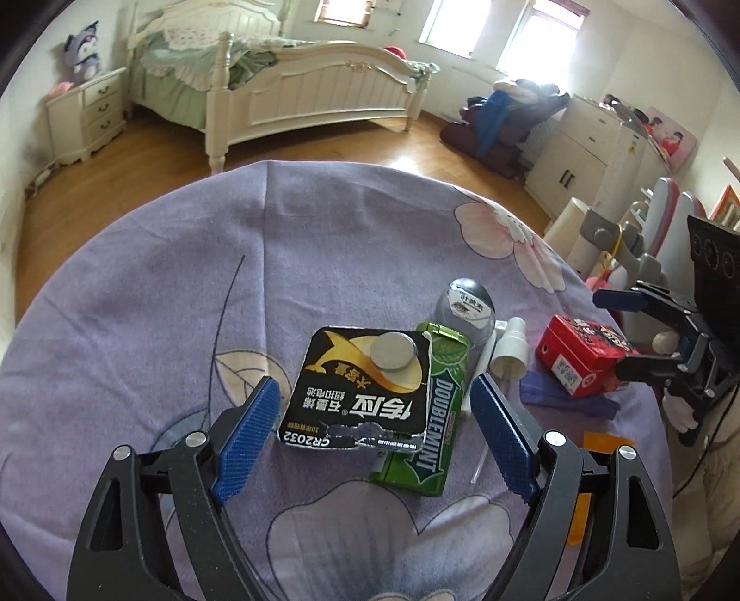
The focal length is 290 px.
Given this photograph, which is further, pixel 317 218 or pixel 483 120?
pixel 483 120

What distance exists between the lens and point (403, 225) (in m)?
0.199

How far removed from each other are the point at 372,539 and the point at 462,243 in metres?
0.202

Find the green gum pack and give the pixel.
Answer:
(433, 417)

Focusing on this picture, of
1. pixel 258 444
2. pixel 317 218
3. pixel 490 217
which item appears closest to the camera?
pixel 258 444

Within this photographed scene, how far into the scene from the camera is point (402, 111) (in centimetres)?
196.5

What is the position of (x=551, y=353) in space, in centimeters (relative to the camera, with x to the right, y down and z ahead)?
(11.8, 2.9, 16.0)

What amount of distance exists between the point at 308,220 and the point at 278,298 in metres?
0.062

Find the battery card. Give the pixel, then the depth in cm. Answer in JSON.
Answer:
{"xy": [353, 393], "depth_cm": 10.6}

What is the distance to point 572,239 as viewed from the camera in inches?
45.81

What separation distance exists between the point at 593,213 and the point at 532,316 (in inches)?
21.36

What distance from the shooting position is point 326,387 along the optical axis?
0.109 m

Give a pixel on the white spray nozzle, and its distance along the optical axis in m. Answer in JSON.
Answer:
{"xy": [509, 347], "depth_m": 0.153}

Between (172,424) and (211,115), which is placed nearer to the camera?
(172,424)

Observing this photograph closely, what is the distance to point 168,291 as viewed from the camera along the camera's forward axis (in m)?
0.120

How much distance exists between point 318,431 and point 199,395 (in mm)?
56

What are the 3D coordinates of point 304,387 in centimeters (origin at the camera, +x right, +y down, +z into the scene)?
(-2.7, 3.1, 10.9)

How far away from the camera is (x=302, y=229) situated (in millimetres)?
169

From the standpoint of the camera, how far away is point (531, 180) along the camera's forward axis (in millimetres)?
2062

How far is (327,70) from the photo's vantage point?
1135 mm
